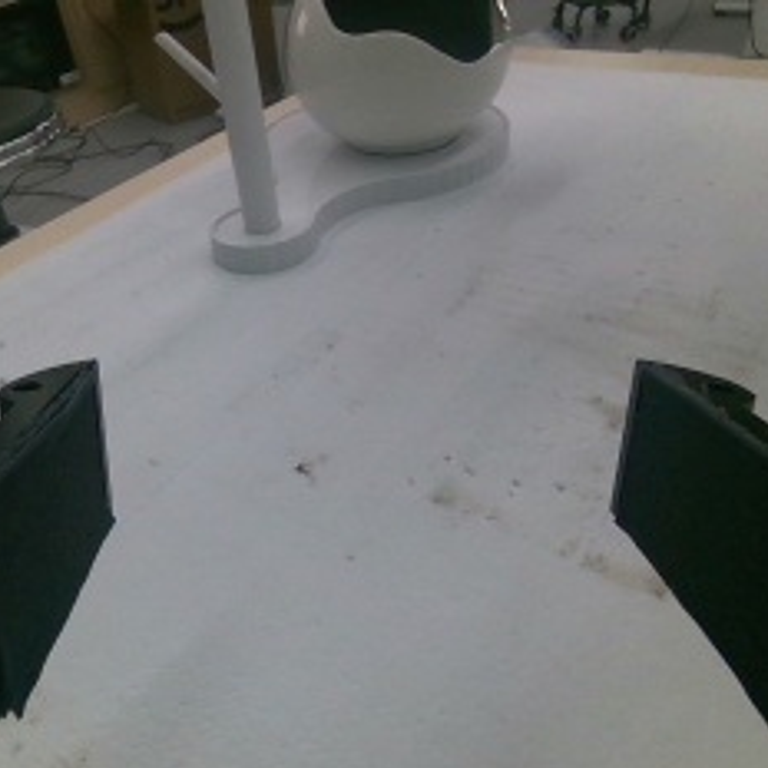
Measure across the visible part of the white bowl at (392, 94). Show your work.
Actual span: about 11.8 cm
Edges: (289, 65), (487, 104)
Span in pixels = sqrt((487 - 289)^2 + (104 - 65)^2) = 202 px
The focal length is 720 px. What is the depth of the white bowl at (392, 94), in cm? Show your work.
Distance = focal length * actual span / span in pixels = 720 * 11.8 / 202 = 42.1 cm
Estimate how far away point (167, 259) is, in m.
0.401
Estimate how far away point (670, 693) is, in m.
0.181
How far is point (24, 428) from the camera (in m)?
0.083
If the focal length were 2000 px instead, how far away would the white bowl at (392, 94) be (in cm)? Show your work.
Distance = focal length * actual span / span in pixels = 2000 * 11.8 / 202 = 116.8 cm
